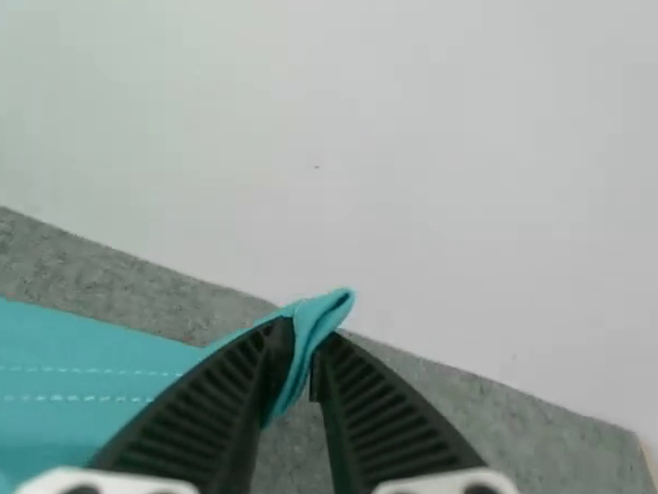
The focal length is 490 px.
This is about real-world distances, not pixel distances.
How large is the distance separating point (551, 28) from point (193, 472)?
25.1 centimetres

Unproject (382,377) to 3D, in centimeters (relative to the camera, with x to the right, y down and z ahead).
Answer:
(1.1, 2.7, 10.3)

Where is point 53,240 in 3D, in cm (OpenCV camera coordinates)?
(-18.1, -0.4, 32.9)

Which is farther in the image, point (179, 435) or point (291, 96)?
point (291, 96)

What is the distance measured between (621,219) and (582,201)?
0.100 ft

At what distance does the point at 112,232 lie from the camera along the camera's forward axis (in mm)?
343

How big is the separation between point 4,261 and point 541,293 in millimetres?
363

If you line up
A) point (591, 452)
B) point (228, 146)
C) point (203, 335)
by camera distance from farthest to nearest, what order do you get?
point (591, 452) > point (203, 335) > point (228, 146)

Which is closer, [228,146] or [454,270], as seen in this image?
[228,146]

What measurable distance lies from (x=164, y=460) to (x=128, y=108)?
0.798 ft

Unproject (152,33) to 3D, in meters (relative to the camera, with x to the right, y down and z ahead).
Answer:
(-0.091, -0.110, 0.255)

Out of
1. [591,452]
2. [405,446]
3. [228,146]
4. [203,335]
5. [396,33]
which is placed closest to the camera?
[405,446]

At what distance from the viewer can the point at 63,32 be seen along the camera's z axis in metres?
0.256

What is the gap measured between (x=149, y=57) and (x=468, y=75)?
0.551 ft

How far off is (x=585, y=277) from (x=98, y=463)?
1.157ft

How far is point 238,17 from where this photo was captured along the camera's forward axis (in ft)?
0.818

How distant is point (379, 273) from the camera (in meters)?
0.364

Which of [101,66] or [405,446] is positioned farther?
[101,66]

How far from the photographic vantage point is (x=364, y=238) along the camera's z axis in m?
0.338

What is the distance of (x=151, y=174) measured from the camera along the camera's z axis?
0.308m

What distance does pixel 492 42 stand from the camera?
247mm

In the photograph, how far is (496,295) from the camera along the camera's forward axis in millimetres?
375

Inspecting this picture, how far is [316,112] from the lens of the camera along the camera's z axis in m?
0.278
